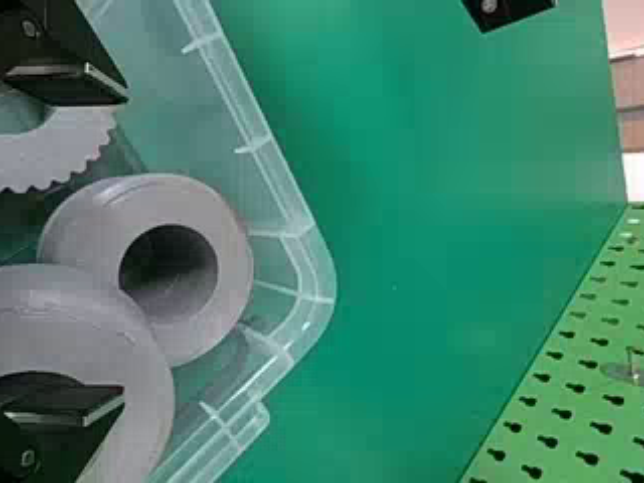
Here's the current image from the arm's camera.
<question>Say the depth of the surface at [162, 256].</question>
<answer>about 263 millimetres</answer>
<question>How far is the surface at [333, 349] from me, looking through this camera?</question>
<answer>about 434 millimetres</answer>
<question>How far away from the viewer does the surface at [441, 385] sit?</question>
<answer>about 547 millimetres</answer>
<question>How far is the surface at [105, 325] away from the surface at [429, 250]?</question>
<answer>about 418 millimetres</answer>
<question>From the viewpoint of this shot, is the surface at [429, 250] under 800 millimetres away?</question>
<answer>yes</answer>
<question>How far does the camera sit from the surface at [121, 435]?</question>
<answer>about 159 millimetres</answer>
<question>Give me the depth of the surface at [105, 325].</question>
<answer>about 154 millimetres</answer>
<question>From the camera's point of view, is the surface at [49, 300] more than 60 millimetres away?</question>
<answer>yes</answer>
